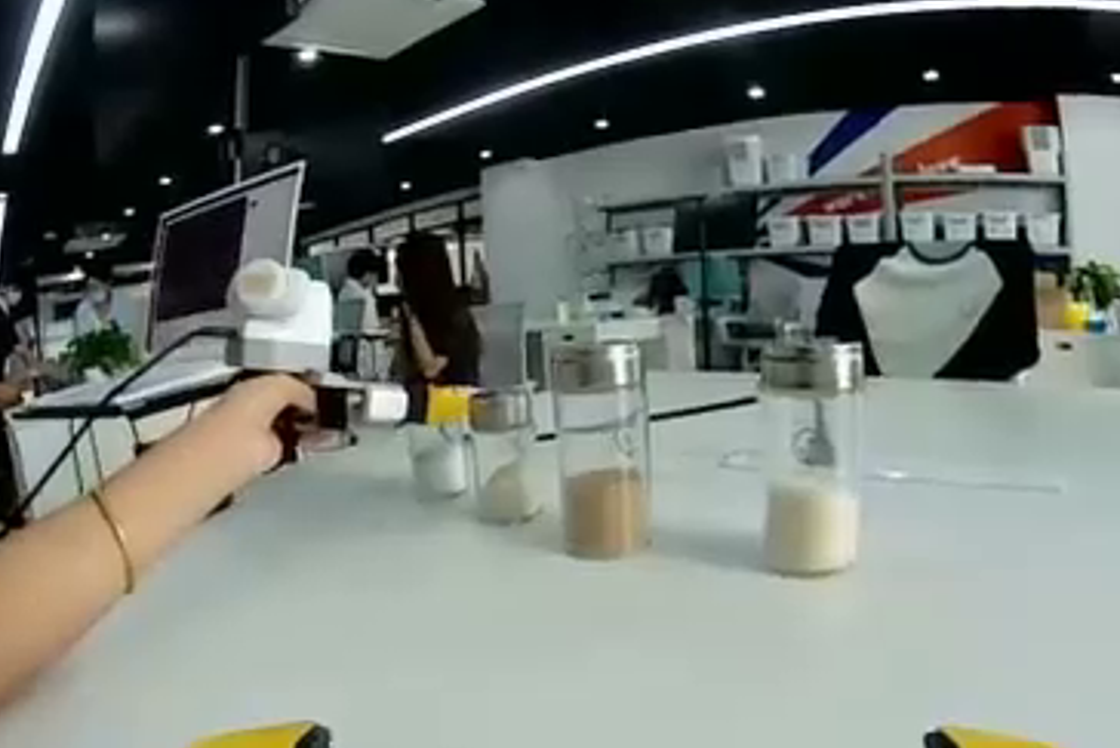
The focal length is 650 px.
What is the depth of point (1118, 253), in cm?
346.2
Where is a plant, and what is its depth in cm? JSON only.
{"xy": [1096, 278], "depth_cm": 234.3}
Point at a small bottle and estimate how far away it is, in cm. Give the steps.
Location: (813, 377)
Endpoints: (812, 343), (812, 574)
Span in the image = 574 - 343 = 231 px
True span: about 12.0 cm
Distance = focal length * true span / span in the image = 650 * 12.0 / 231 = 33.8 cm
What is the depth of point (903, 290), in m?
1.14
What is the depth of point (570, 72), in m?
4.01
